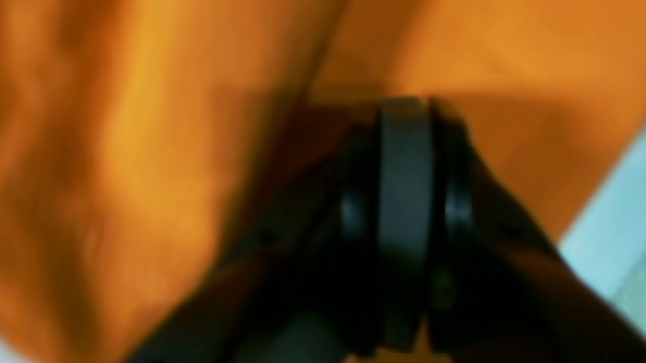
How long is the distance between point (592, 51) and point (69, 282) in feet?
0.424

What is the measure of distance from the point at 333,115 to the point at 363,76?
0.44 inches

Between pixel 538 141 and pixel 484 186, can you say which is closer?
pixel 484 186

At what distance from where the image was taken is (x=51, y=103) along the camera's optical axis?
133mm

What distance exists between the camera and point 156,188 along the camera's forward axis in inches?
5.17

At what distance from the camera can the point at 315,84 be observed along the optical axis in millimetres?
134

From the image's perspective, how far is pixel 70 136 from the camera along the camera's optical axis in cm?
13.4

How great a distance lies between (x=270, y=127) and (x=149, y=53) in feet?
0.094

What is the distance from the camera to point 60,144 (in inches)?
5.27

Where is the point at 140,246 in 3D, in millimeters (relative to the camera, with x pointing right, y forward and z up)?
(-39, 135, -14)

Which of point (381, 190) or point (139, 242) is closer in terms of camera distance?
point (381, 190)

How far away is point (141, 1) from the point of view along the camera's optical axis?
0.129 meters

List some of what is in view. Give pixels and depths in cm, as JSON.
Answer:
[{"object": "fabric", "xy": [66, 69], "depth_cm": 13.2}]

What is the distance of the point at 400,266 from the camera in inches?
3.75

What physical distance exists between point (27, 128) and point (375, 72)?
0.246 feet

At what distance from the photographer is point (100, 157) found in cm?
13.5

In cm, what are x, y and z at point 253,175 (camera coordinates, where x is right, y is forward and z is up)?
(-1.4, 13.1, 0.1)
